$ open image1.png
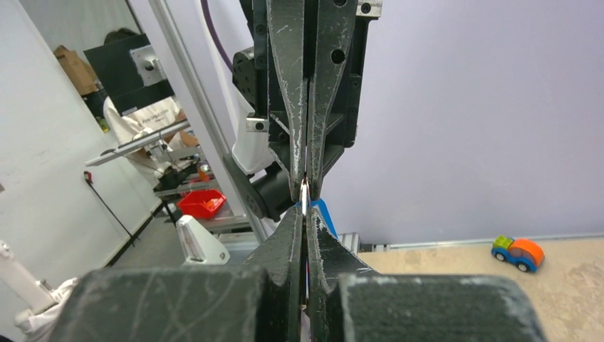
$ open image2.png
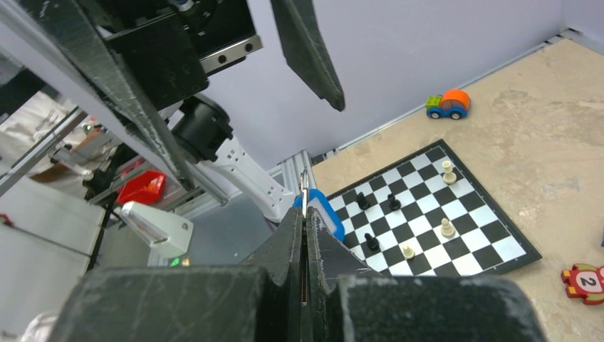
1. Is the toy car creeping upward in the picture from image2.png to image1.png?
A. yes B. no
B
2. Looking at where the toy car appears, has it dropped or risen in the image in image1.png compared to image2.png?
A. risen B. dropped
B
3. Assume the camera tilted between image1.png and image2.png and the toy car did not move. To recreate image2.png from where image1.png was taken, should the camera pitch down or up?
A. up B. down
B
